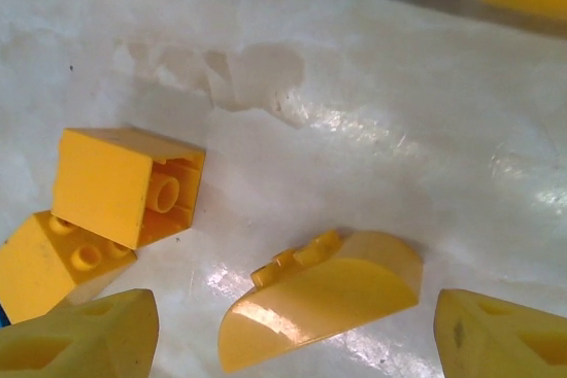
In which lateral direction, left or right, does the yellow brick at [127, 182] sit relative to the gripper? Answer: Left
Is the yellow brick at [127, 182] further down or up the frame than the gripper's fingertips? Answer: Up
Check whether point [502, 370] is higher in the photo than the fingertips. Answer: No
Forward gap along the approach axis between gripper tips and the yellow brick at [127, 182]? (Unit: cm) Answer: 4.5 centimeters
